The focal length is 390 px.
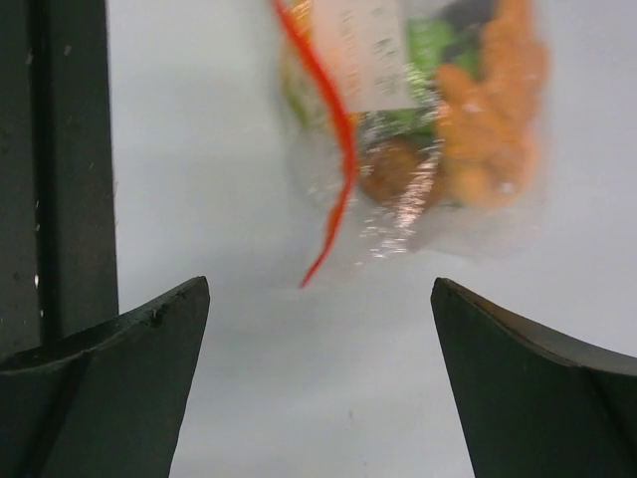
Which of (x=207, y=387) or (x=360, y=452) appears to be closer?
(x=207, y=387)

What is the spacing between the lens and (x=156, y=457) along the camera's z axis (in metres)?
0.10

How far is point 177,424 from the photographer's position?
0.395 feet

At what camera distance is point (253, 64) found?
0.29m

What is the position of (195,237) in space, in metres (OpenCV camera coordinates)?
(-0.090, 0.003, 0.273)

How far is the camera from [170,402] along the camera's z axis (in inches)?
4.47

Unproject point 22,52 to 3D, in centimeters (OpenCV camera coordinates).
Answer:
(-18.2, -10.8, 23.2)

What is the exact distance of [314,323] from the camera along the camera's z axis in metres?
0.31

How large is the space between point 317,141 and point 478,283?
0.20 metres

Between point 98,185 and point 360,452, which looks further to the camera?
point 360,452

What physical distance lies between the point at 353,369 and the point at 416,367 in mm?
62

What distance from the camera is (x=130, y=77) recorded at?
0.849ft

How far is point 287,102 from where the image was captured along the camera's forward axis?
0.29m

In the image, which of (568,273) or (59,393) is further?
(568,273)

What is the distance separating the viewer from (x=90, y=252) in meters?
0.25

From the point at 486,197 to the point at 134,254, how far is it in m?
0.27

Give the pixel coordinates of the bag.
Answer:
(428, 120)

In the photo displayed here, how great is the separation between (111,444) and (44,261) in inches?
8.02
